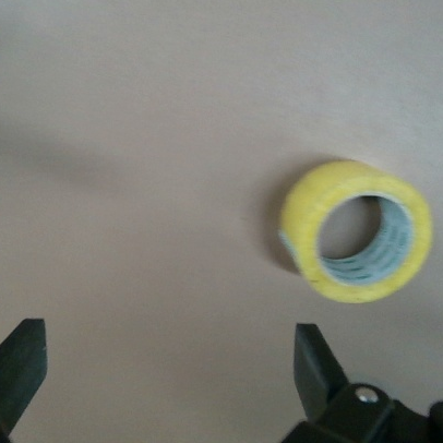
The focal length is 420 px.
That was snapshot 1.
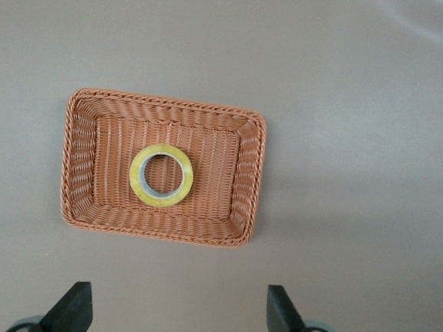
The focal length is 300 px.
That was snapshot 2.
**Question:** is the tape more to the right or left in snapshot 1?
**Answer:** right

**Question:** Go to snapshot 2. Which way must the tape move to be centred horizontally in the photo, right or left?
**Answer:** right

